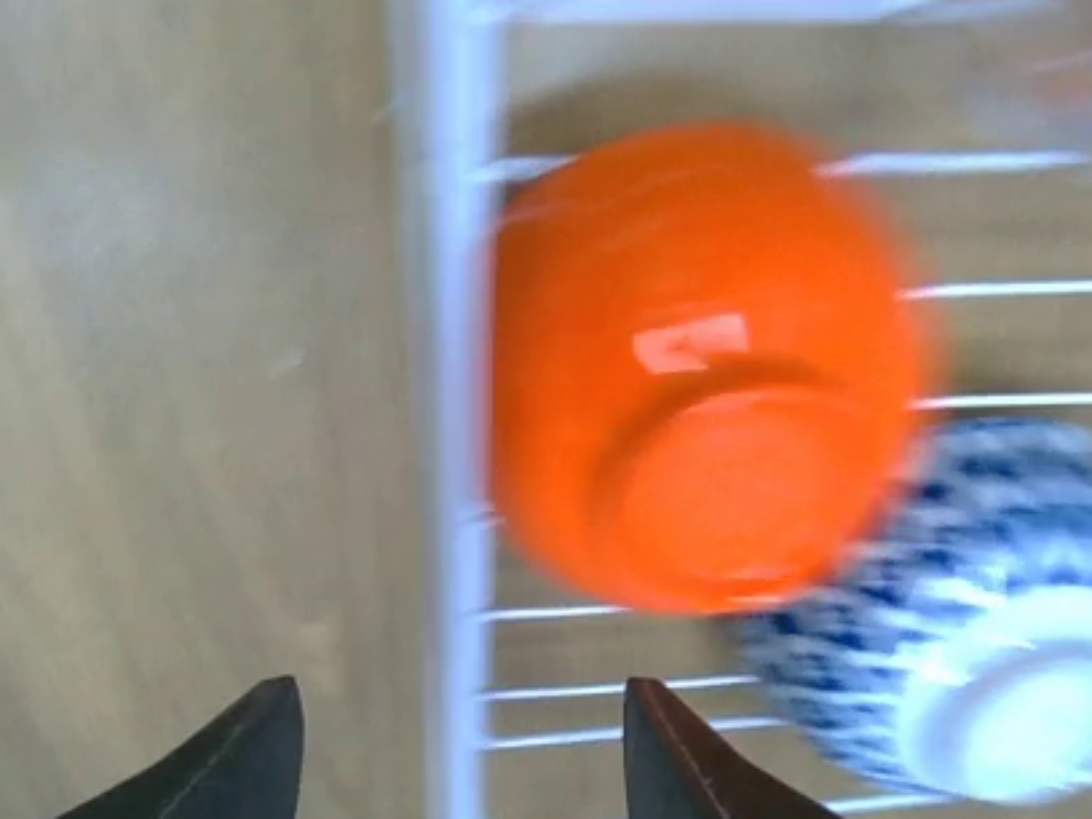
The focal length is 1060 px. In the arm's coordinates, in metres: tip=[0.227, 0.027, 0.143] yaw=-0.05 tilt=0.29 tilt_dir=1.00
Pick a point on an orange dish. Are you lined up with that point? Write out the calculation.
Orange dish: pixel (713, 354)
Where the gripper would land: (393, 325)
Error right in the image ≈ 0.054 m
Error up in the image ≈ 0.022 m (measured parallel to the ground, though from here the point appears below the landing spot)
Image right, in the arm's axes = (cos(yaw), sin(yaw)) = (cos(-0.05), sin(-0.05)) = (0.999, -0.050)
Image up, in the arm's axes = (-sin(yaw), cos(yaw)) = (0.050, 0.999)
Move = error right * image right + error up * image up = 0.054 * (0.999, -0.050) + 0.022 * (0.050, 0.999) = (0.055, 0.019) m
Target = tip + move = (0.227, 0.027) + (0.055, 0.019) = (0.282, 0.046) m
Length of the move = sqrt(0.055^2 + 0.019^2) = 0.058 m
Lined up (within 0.02 m)? 0.058 >= 0.02, so no
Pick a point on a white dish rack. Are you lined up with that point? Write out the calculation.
White dish rack: pixel (469, 12)
Where the gripper would land: (393, 325)
Error right in the image ≈ 0.020 m
Error up in the image ≈ 0.069 m
Image right, in the arm's axes = (cos(yaw), sin(yaw)) = (cos(-0.05), sin(-0.05)) = (0.999, -0.050)
Image up, in the arm's axes = (-sin(yaw), cos(yaw)) = (0.050, 0.999)
Move = error right * image right + error up * image up = 0.020 * (0.999, -0.050) + 0.069 * (0.050, 0.999) = (0.023, 0.068) m
Target = tip + move = (0.227, 0.027) + (0.023, 0.068) = (0.250, 0.095) m
Length of the move = sqrt(0.023^2 + 0.068^2) = 0.072 m
Lined up (within 0.02 m)? 0.072 >= 0.02, so no
